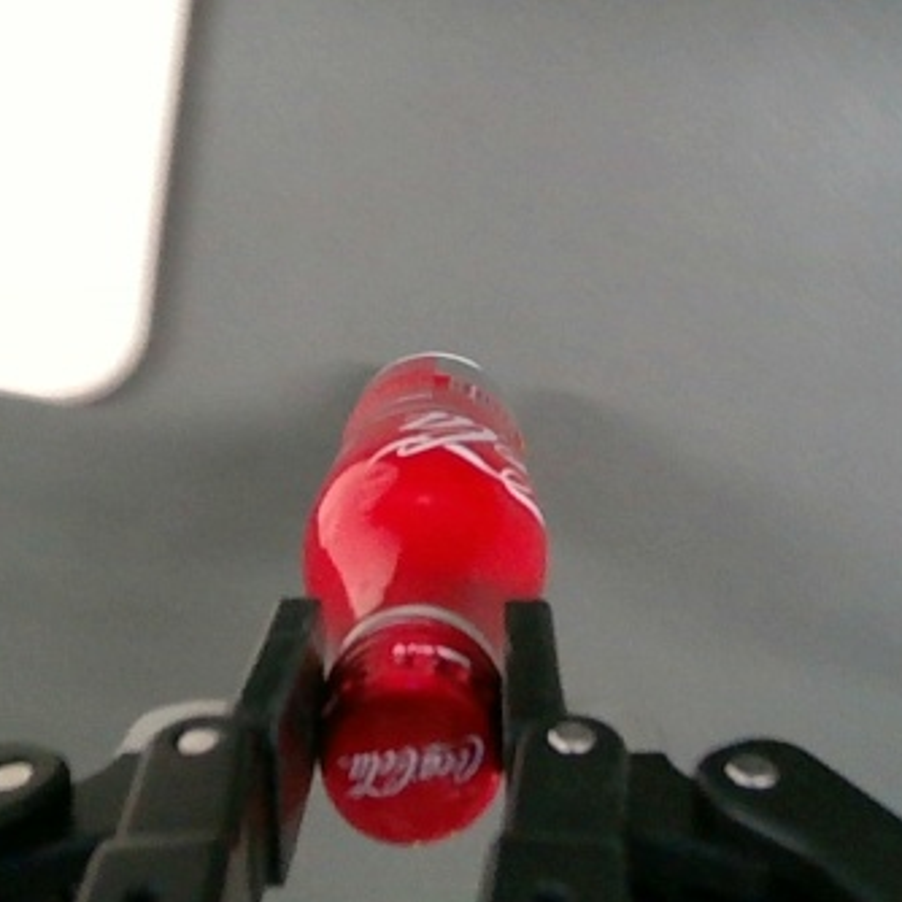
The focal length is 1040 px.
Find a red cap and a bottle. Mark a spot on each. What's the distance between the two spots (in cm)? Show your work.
Red cap: pixel (411, 711), depth ≈ 13.7 cm
Bottle: pixel (425, 527), depth ≈ 18.9 cm
Gap in the image plane ≈ 1.3 cm
Depth gap = 18.9 − 13.7 = 5.2 cm
Total distance = √(gap in the image plane² + depth gap²) = √(1.3² + 5.2²) = 5.4 cm
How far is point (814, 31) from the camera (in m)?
0.375
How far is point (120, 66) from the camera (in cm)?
38.6
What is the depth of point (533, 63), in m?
0.381
